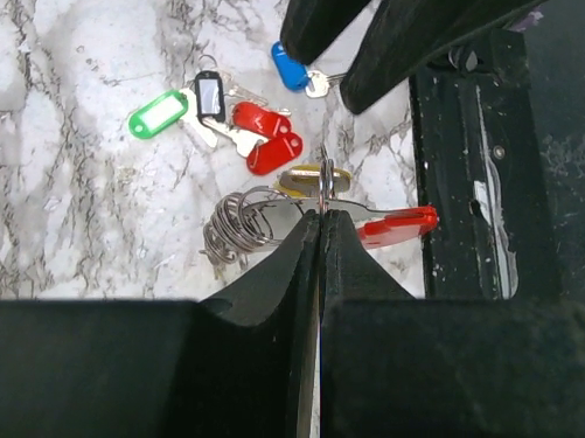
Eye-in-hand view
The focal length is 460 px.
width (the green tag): 0.022 metres.
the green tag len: 0.048 metres.
